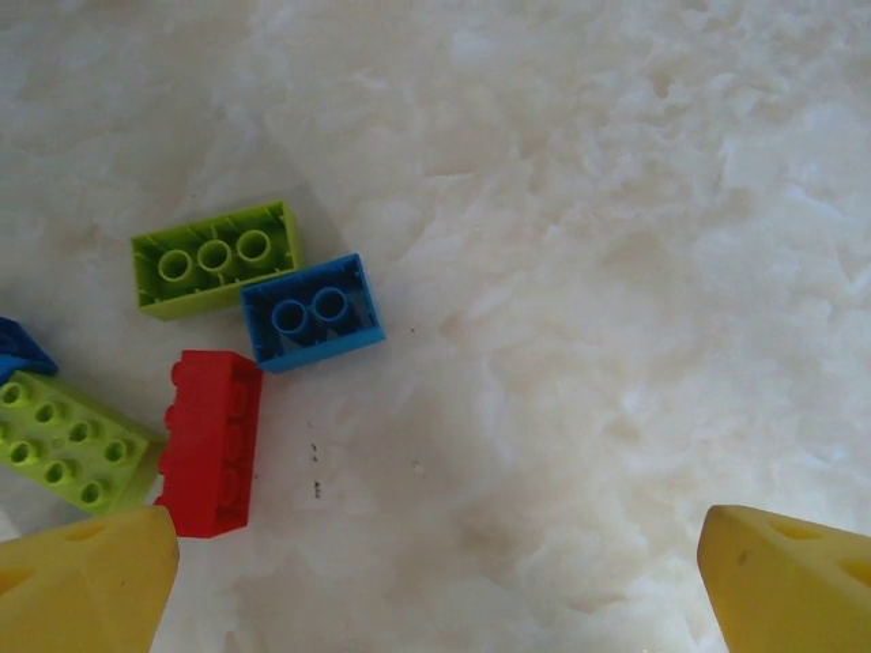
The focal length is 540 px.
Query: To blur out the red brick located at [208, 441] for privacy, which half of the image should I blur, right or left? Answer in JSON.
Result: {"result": "left"}
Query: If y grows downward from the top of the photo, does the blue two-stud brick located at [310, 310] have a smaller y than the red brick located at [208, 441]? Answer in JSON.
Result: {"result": "yes"}
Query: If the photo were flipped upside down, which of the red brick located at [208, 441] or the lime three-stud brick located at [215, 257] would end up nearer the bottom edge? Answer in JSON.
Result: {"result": "the lime three-stud brick"}
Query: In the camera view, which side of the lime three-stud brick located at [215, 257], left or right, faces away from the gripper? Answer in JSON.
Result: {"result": "left"}
